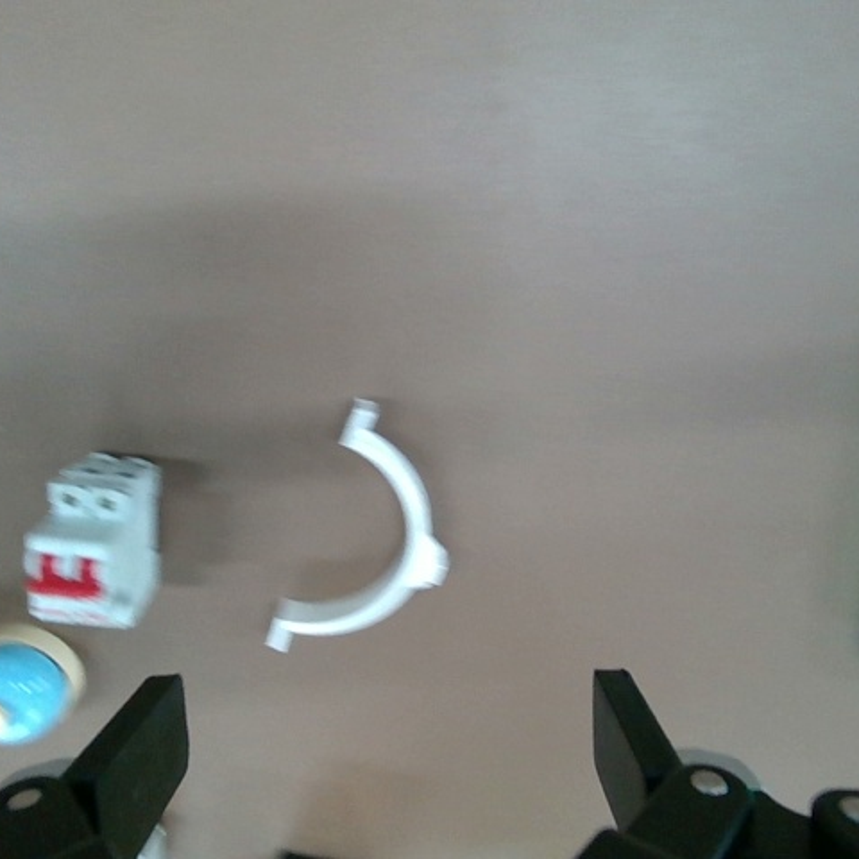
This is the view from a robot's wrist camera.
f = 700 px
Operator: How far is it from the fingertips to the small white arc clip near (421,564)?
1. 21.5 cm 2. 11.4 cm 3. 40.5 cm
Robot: 1. 21.5 cm
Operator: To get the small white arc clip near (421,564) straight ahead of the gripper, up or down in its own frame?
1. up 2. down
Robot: 2. down
